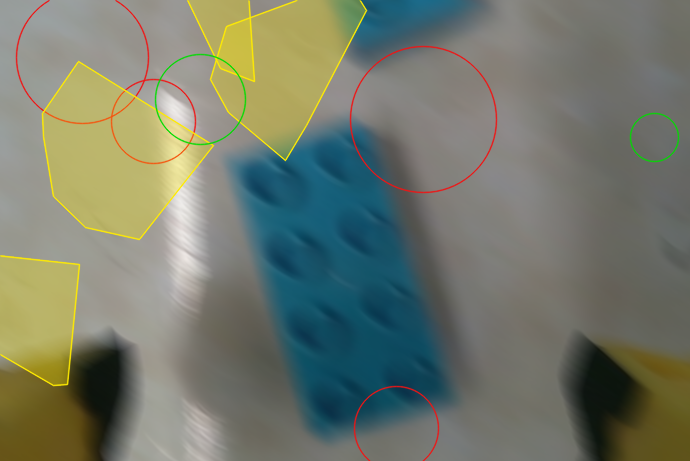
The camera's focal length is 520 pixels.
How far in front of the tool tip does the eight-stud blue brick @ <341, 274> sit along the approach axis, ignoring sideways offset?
About 2 centimeters.
